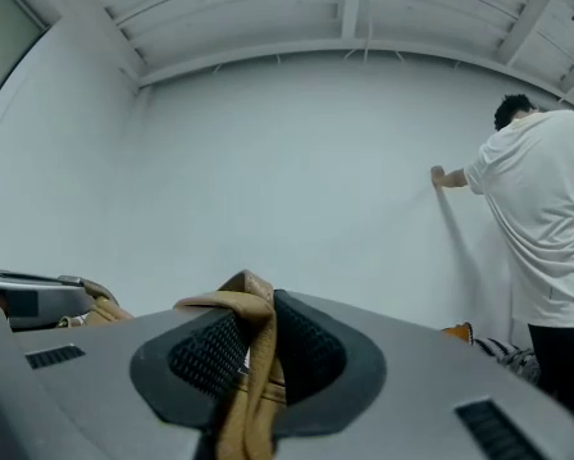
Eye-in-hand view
Tell me the distance from the viewpoint to the wall located at (296,187). -> about 117.1 cm
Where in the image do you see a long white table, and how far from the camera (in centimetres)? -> long white table not visible
